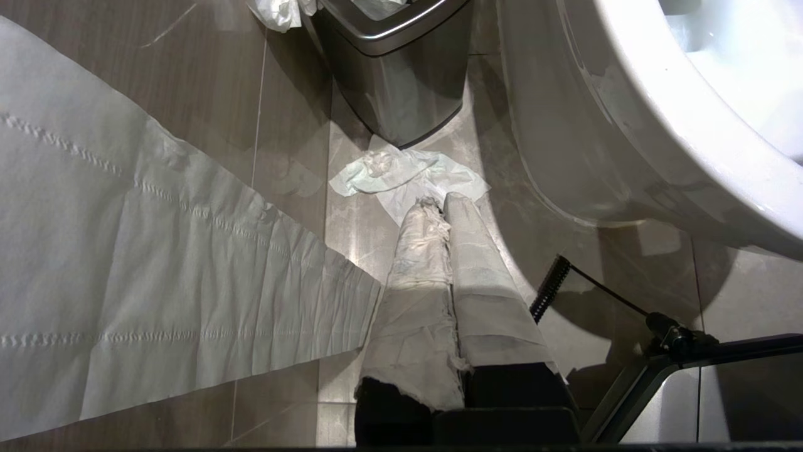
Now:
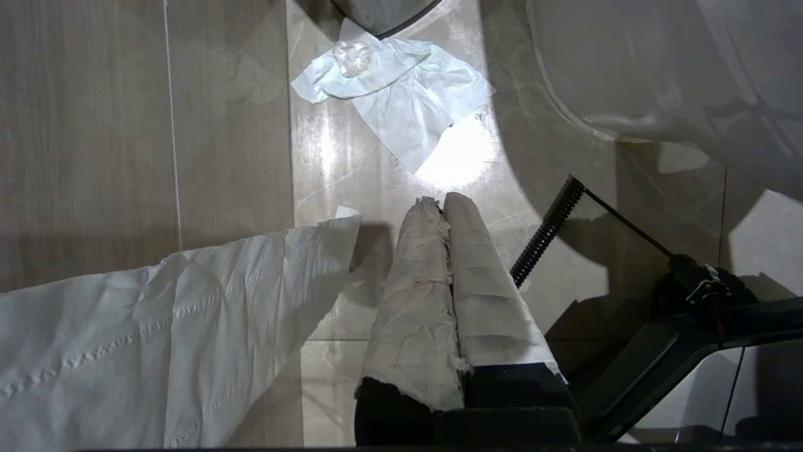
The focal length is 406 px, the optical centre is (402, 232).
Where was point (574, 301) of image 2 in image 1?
[573, 369]
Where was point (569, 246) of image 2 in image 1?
[563, 316]
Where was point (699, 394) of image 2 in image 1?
[670, 413]
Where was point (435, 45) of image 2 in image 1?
[442, 154]
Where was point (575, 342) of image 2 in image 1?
[579, 412]
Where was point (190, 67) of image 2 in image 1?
[265, 154]
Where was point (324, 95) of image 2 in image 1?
[354, 190]
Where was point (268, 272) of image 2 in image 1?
[313, 266]
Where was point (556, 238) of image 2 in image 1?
[550, 309]
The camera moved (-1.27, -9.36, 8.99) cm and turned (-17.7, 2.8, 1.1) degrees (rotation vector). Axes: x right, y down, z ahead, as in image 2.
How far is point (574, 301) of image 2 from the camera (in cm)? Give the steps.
Same point in image 1: (573, 369)
Lens distortion: small
Without the rotation = (573, 369) rotated by (17.7, -2.8, -1.1) degrees = (543, 235)
Disparity in y = 235 - 301 = -66 px
Pixels from centre = 235 - 232 = 3 px
Depth = (focal length * move down - pixels from centre * move ahead) / disparity = (406 * (-9.36) - 3 * 8.99) / (-66) = (-3800.16 - 26.97) / (-66) = -3827.13 / (-66) = 58.0 cm
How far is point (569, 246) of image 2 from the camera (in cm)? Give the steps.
Same point in image 1: (563, 316)
Lens distortion: small
Without the rotation = (563, 316) rotated by (17.7, -2.8, -1.1) degrees = (539, 186)
Disparity in y = 186 - 246 = -60 px
Pixels from centre = 186 - 232 = -46 px
Depth = (focal length * move down - pixels from centre * move ahead) / disparity = (406 * (-9.36) - (-46) * 8.99) / (-60) = (-3800.16 - (-413.54)) / (-60) = -3386.62 / (-60) = 56.4 cm
